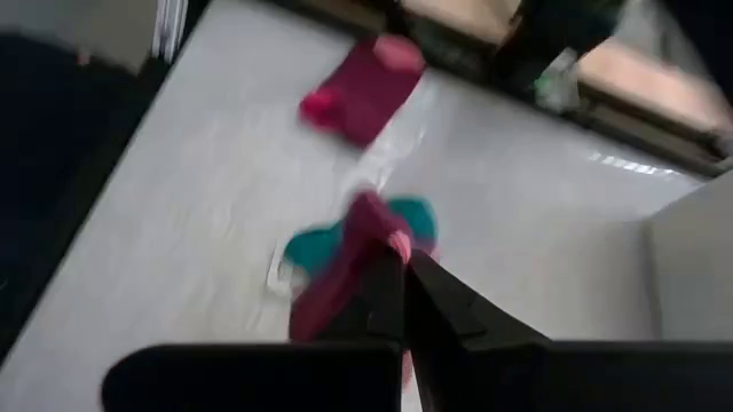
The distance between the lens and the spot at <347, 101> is 37 cm.
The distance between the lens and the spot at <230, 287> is 29 cm.
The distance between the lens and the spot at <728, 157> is 51 cm.
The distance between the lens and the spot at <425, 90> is 42 cm.
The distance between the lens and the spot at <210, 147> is 33 cm.
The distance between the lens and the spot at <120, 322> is 27 cm.
